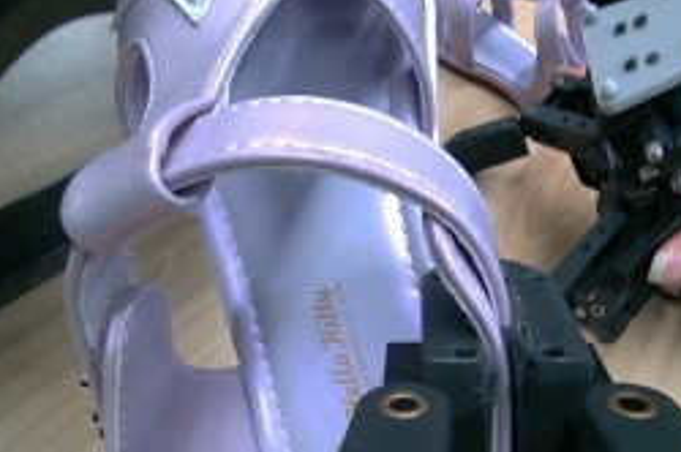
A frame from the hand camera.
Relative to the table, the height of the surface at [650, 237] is 6.9 cm.
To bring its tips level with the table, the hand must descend 12.9 cm.
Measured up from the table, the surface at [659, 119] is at 10.7 cm.
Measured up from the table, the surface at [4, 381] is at 0.0 cm.
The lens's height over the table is 22.0 cm.
